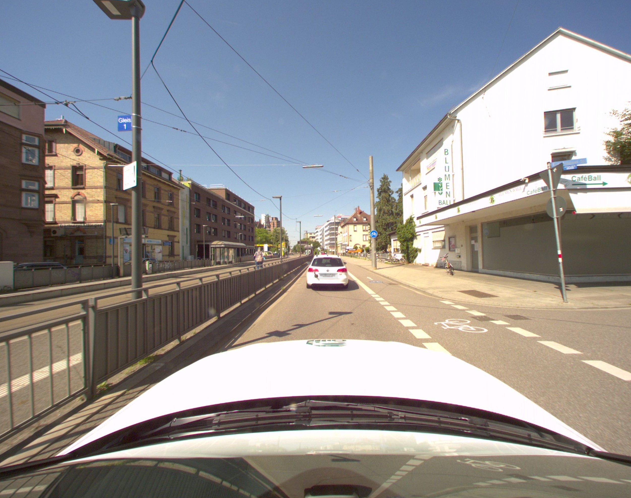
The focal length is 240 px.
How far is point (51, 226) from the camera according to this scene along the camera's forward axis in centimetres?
2707

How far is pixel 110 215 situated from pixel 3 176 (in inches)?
362

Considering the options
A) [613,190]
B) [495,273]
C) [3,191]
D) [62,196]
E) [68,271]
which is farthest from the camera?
[62,196]

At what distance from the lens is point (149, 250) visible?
34475 millimetres

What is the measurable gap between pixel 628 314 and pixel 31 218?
1290 inches

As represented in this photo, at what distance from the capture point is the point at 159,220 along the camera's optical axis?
117 ft

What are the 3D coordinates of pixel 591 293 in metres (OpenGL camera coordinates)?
(8.19, -1.30, -6.98)

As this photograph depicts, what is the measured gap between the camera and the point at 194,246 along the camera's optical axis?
163 feet

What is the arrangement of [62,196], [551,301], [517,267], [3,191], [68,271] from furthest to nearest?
[62,196] → [3,191] → [68,271] → [517,267] → [551,301]

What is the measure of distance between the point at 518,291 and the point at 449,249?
9.19 m

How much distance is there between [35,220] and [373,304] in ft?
89.5

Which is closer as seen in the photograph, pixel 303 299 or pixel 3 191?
pixel 303 299

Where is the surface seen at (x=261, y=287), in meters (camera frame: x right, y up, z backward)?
(-1.96, -1.39, -8.94)

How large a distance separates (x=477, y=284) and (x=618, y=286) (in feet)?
13.1

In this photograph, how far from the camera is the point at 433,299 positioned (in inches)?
294

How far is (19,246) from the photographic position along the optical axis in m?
19.4

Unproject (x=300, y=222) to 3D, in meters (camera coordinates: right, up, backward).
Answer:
(-1.60, 2.80, -26.74)

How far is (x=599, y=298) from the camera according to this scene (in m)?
6.45

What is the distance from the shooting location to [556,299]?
21.6ft

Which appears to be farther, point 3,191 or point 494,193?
point 3,191

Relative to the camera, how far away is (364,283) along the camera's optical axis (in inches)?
486

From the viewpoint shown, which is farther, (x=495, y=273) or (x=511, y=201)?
(x=495, y=273)

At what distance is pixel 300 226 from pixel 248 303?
19623 millimetres
